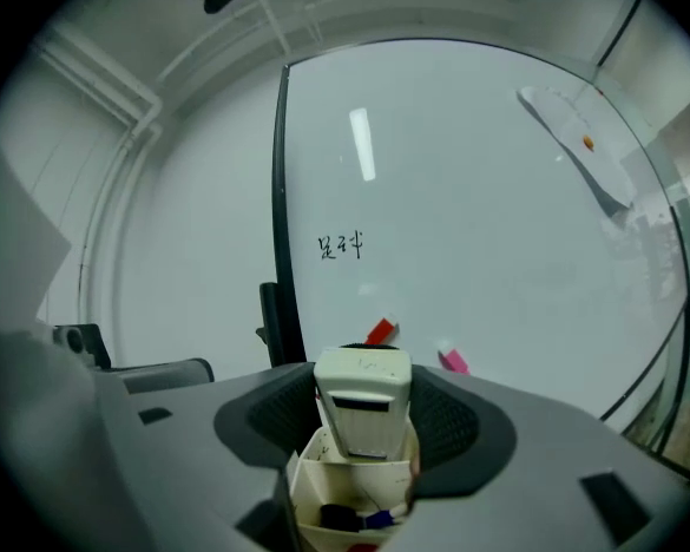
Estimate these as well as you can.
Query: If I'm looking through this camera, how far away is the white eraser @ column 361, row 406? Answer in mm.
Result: Approx. 79 millimetres
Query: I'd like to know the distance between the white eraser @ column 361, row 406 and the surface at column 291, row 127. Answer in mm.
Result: Approx. 356 millimetres
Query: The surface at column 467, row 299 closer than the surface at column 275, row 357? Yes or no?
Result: Yes
